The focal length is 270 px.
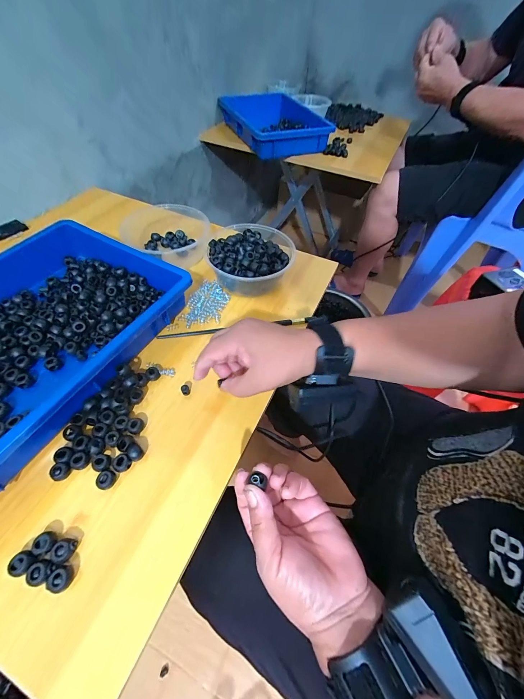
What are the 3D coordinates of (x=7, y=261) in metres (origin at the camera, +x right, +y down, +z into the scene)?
(-0.353, -0.122, 0.377)

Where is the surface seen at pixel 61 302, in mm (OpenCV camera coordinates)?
(-267, -62, 360)

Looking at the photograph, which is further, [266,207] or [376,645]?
[266,207]

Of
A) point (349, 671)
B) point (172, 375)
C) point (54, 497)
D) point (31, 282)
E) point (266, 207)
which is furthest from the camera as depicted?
point (266, 207)

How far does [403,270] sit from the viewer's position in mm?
1228

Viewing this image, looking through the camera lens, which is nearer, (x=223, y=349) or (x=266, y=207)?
(x=223, y=349)

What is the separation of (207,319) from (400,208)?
651 millimetres

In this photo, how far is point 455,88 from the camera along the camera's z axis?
0.554 m

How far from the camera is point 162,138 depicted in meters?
0.680

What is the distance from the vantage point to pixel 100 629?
0.210 meters

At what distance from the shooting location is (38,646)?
0.661 ft

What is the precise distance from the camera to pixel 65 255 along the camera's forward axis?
41.3cm

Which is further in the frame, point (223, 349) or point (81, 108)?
point (81, 108)

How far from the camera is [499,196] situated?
0.630m

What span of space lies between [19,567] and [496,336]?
1.462 ft

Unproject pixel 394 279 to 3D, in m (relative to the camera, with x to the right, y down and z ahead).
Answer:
(0.606, -0.319, 1.243)

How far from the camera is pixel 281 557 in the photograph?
0.197 metres

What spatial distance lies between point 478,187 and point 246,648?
3.089 ft

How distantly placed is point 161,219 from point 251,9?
0.810m

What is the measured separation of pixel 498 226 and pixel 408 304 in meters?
0.323

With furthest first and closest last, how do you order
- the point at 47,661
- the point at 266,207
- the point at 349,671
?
1. the point at 266,207
2. the point at 47,661
3. the point at 349,671

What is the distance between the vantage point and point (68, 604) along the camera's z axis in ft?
0.717

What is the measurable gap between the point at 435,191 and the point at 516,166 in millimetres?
149
